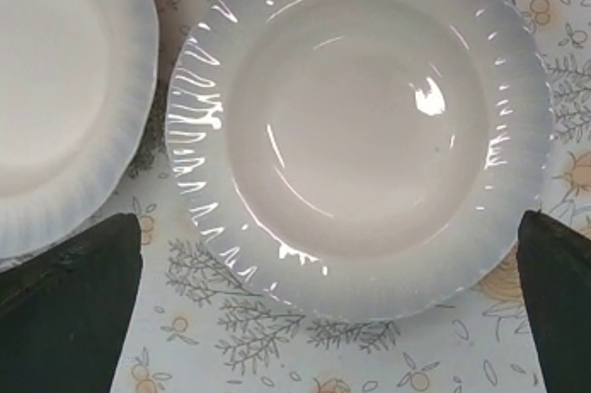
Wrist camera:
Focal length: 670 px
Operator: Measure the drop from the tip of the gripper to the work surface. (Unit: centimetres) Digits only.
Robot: 19.3
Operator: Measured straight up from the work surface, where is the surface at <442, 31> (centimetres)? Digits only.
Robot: 2.5
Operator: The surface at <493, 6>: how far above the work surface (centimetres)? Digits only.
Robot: 3.6
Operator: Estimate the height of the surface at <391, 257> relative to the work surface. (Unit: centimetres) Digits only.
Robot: 2.8
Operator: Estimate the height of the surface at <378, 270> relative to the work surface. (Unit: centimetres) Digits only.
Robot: 3.0
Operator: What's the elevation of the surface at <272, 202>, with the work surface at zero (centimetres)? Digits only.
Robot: 2.1
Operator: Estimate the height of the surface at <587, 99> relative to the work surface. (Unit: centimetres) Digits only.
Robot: 0.0
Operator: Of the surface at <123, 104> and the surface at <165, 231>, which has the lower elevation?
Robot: surface at <165, 231>
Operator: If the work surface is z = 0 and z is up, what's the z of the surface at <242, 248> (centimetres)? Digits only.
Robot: 3.5
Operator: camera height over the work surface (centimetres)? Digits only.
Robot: 33.9
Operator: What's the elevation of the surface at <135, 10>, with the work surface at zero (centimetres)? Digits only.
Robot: 4.0
